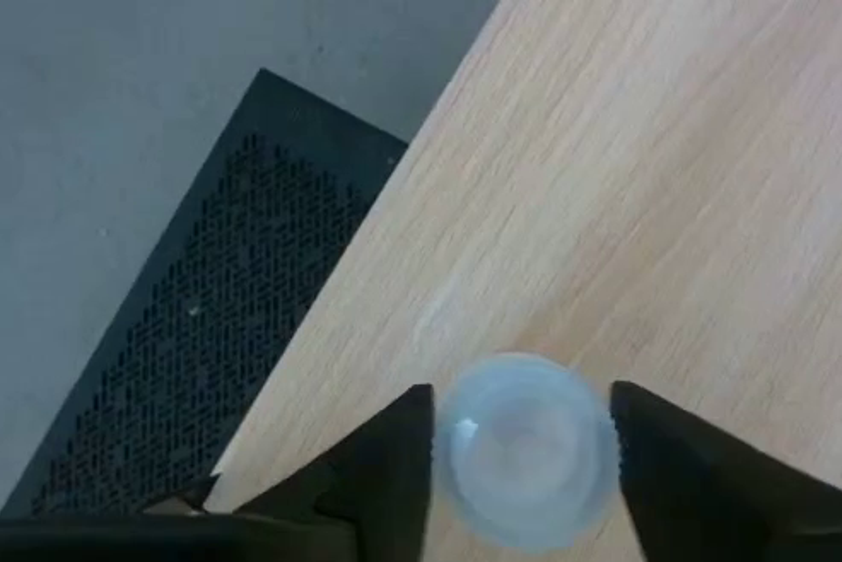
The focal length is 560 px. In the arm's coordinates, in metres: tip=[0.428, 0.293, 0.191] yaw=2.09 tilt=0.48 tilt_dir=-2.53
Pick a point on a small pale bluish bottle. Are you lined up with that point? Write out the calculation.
Small pale bluish bottle: pixel (518, 453)
Going straight down, the gripper lands at: (521, 409)
Gap right in the image ≈ -0.001 m
Gap up in the image ≈ -0.006 m
Image right, in the arm's axes = (cos(yaw), sin(yaw)) = (cos(2.09), sin(2.09)) = (-0.496, 0.868)
Image up, in the arm's axes = (-sin(yaw), cos(yaw)) = (-0.868, -0.496)
Move = gap right * image right + gap up * image up = -0.001 * (-0.496, 0.868) + (-0.006) * (-0.868, -0.496) = (0.006, 0.002) m
Target = tip + move = (0.428, 0.293) + (0.006, 0.002) = (0.434, 0.295) m
Length of the move = sqrt(0.006^2 + 0.002^2) = 0.006 m
Lined up (within 0.02 m)? 0.006 < 0.02, so yes
